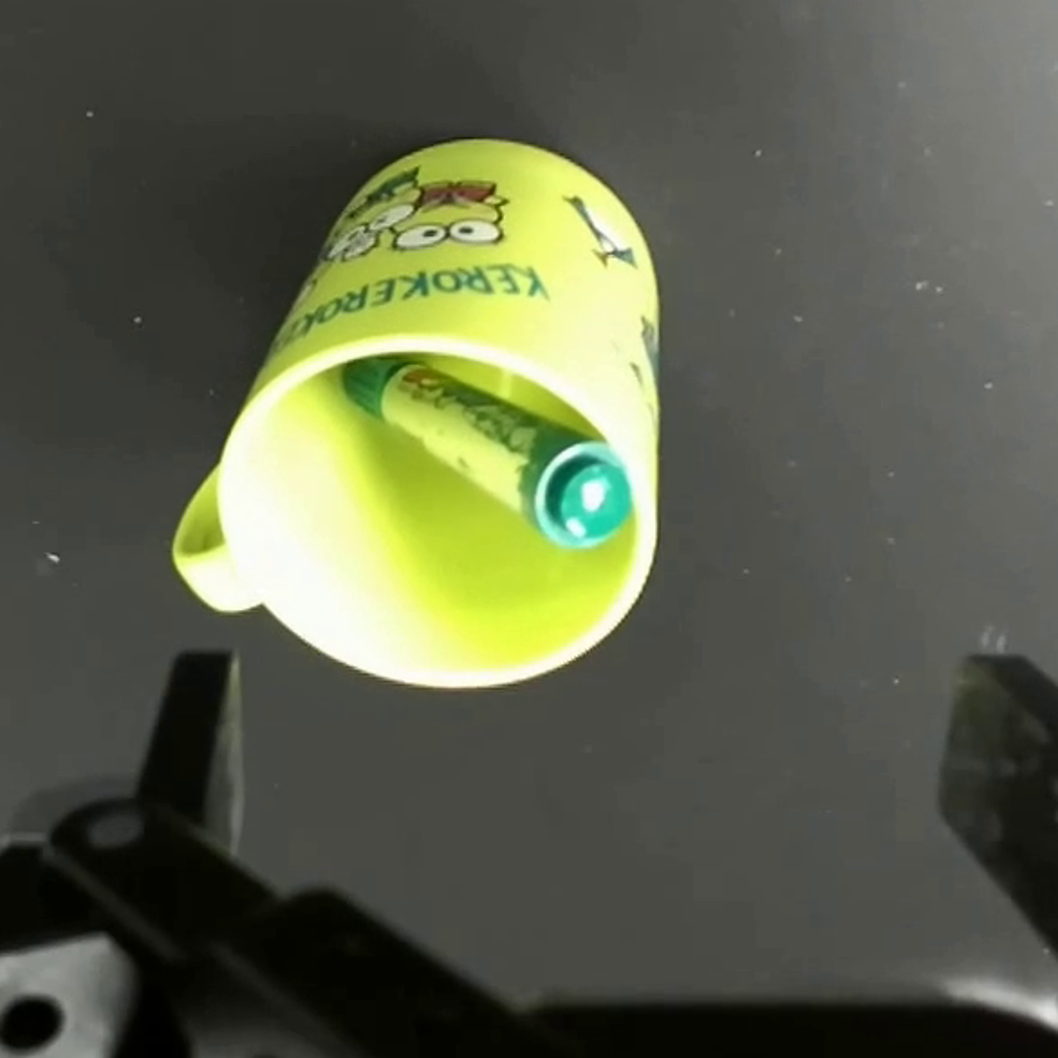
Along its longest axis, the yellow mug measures 12.4 cm.
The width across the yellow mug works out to 8.3 cm.
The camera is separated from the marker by 26.3 cm.
